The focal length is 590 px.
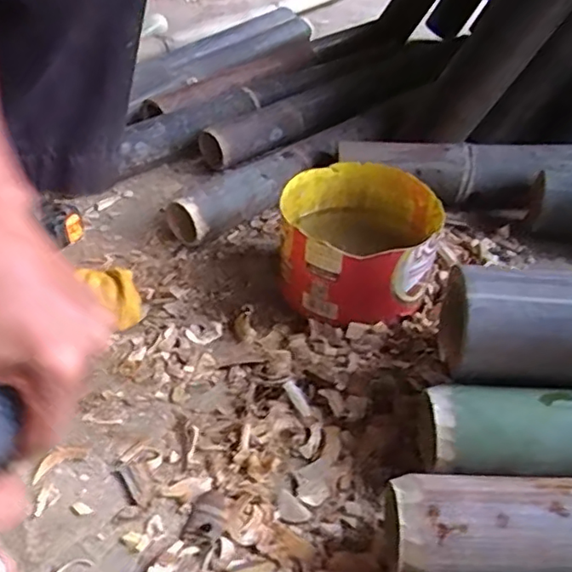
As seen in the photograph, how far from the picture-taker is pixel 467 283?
1.298 feet

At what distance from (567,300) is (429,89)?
570 millimetres

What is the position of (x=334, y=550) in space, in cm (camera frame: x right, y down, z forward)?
(3.1, 17.0, 38.0)

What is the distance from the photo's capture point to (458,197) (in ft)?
2.339

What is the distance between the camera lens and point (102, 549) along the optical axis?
38.9 cm

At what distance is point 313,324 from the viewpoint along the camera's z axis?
541 millimetres

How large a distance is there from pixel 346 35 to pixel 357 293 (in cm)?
86.6

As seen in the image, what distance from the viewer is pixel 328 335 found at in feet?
1.750

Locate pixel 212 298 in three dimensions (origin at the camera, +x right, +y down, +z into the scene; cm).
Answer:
(-7.3, 1.2, 59.0)

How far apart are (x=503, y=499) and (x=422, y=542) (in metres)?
0.053

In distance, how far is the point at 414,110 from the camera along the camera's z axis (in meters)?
0.884

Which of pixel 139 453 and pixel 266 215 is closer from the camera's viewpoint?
pixel 139 453

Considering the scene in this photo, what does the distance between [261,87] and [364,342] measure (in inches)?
21.62

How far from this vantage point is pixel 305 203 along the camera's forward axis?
60.3 centimetres

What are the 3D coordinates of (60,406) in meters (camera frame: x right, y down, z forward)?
(-0.100, 0.053, 0.262)

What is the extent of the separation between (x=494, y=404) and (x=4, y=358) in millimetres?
296

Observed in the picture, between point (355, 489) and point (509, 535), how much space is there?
11.6 centimetres

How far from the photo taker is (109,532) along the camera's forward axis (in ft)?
1.305

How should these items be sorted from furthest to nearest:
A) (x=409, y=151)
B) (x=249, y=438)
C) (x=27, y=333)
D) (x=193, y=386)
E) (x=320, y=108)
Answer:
(x=320, y=108) > (x=409, y=151) > (x=193, y=386) > (x=249, y=438) > (x=27, y=333)

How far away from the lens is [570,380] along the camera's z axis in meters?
0.401

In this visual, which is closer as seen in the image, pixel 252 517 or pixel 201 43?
pixel 252 517

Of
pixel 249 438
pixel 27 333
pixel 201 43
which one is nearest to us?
pixel 27 333

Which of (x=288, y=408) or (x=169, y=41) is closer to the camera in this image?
(x=288, y=408)
